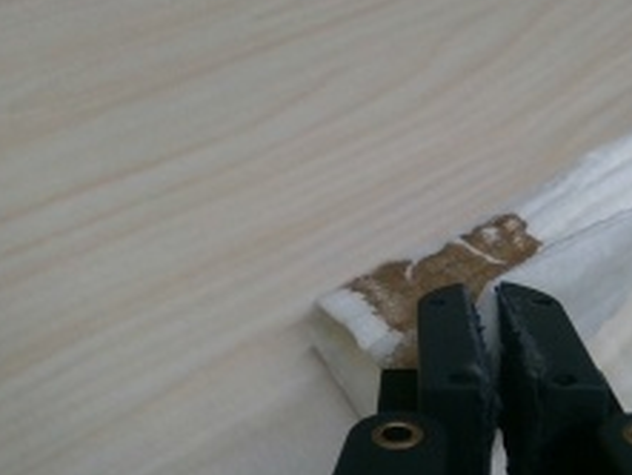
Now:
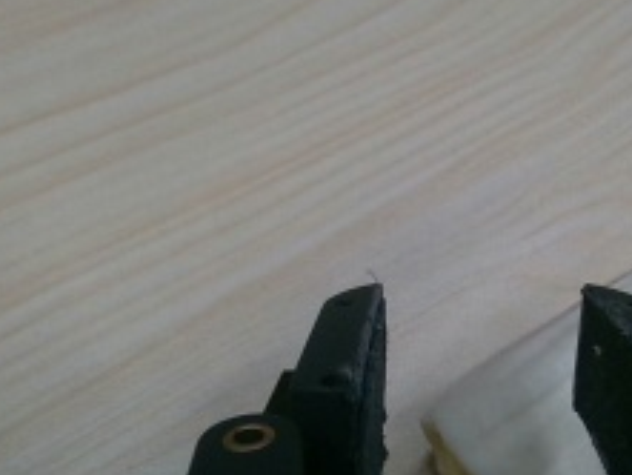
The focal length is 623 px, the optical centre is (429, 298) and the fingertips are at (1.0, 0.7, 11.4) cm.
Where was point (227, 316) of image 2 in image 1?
[244, 358]
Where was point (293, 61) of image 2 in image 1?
[301, 140]
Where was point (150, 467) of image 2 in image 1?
out of view
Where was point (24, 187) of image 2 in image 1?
[73, 247]
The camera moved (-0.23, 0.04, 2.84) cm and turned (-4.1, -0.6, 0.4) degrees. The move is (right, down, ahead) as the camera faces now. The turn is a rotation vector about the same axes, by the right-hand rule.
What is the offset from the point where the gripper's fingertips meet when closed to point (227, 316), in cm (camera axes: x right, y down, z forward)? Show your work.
Same point in image 1: (244, 358)
Lens distortion: small
Corrected for the turn = (244, 358) rotated by (4.1, 0.6, -0.4) degrees = (252, 314)
Parallax in x = 252 - 227 = 25 px
Pixels from centre = 252 - 429 = -177 px
Depth = (focal length × move right - pixels from centre × move ahead) / parallax = (623 × (-0.23) - (-177) × 2.84) / 25 = (-143.29 - (-502.68)) / 25 = 359.39 / 25 = 14.4 cm
Right of the camera = (x - centre x) × depth / focal length = (227 - 429) × 14.4 / 623 = -4.7 cm
Down from the camera = (y - centre y) × depth / focal length = (316 - 298) × 14.4 / 623 = 0.4 cm
Offset = (right, down, depth) - fingertips = (-4.7, 0.4, 14.4) - (1.0, 0.7, 11.4) = (-5.7, -0.3, 3.0) cm
Between the fingers? no
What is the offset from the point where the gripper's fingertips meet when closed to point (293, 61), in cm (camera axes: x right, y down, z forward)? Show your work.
Same point in image 1: (301, 140)
Lens distortion: small
Corrected for the turn = (301, 140) rotated by (4.1, 0.6, -0.4) degrees = (304, 93)
Parallax in y = 93 - 61 = 32 px
Pixels from centre = 93 - 298 = -205 px
Depth = (focal length × move down - pixels from centre × move ahead) / parallax = (623 × 0.04 - (-205) × 2.84) / 32 = (24.92 - (-582.2)) / 32 = 607.12 / 32 = 19.0 cm
Right of the camera = (x - centre x) × depth / focal length = (293 - 429) × 19.0 / 623 = -4.1 cm
Down from the camera = (y - centre y) × depth / focal length = (61 - 298) × 19.0 / 623 = -7.2 cm
Offset = (right, down, depth) - fingertips = (-4.1, -7.2, 19.0) - (1.0, 0.7, 11.4) = (-5.1, -7.9, 7.6) cm
Between the fingers? no
